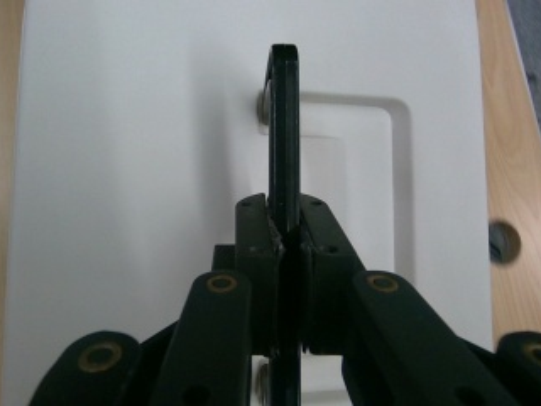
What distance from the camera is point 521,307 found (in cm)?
39.2

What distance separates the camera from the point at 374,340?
0.210 feet

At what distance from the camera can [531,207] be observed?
0.413m

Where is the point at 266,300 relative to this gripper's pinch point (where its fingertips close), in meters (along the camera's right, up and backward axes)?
(-0.002, -0.015, 0.032)

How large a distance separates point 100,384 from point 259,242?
0.144 feet

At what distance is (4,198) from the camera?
0.296 m

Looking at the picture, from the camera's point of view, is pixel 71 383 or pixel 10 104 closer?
pixel 71 383

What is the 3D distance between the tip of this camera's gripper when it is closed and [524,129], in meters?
0.432

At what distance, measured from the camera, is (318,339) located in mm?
83

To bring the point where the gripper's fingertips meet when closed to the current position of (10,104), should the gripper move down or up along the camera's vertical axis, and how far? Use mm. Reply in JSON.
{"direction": "up", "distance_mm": 94}

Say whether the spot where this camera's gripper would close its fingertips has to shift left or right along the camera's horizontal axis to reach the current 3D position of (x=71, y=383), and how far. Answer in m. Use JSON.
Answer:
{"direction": "left", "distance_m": 0.030}

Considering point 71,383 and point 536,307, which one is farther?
point 536,307

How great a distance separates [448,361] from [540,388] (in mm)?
13

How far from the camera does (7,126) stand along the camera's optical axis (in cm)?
30.5

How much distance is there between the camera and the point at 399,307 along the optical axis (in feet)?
0.226

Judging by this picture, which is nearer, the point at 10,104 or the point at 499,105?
the point at 10,104

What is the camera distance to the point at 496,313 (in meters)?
0.384

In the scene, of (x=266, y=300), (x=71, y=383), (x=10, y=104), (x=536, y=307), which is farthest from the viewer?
(x=536, y=307)

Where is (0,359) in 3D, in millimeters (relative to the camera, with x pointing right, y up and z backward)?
(-216, -125, -278)

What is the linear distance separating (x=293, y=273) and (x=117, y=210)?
0.116 metres

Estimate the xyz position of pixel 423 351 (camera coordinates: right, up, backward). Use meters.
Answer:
(0.023, -0.023, -0.058)

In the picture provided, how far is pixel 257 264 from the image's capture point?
0.263ft

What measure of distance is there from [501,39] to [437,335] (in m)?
0.492

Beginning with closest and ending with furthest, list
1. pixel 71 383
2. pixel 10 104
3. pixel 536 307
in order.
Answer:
pixel 71 383, pixel 10 104, pixel 536 307

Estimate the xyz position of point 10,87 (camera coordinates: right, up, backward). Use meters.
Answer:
(-0.231, 0.103, -0.310)

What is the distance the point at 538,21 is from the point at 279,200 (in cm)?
158.4
